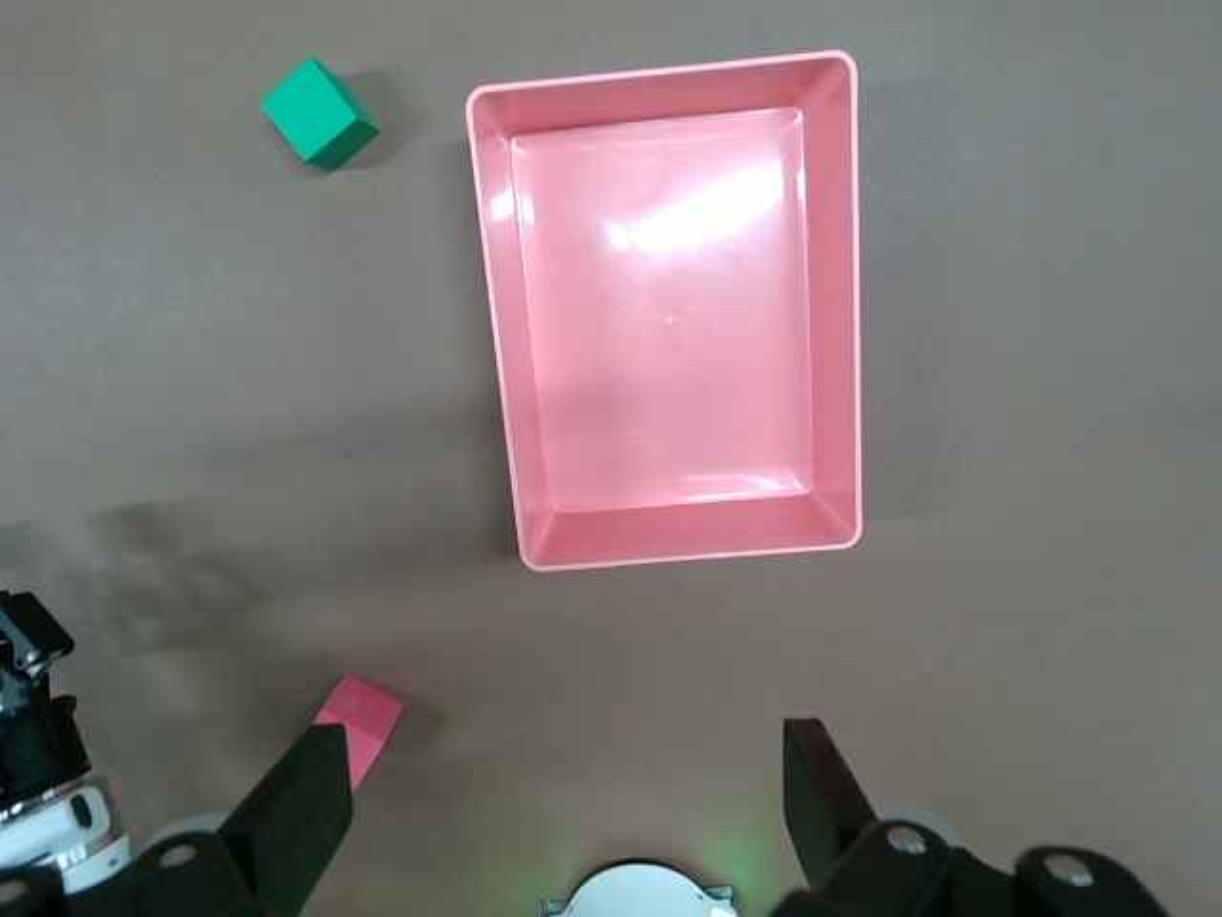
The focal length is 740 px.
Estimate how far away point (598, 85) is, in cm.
46.0
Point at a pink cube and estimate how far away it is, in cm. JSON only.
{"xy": [365, 719], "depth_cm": 62.8}
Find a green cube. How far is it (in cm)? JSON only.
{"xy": [317, 113], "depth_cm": 50.2}
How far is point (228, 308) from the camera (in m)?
0.584
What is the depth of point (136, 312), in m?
0.587
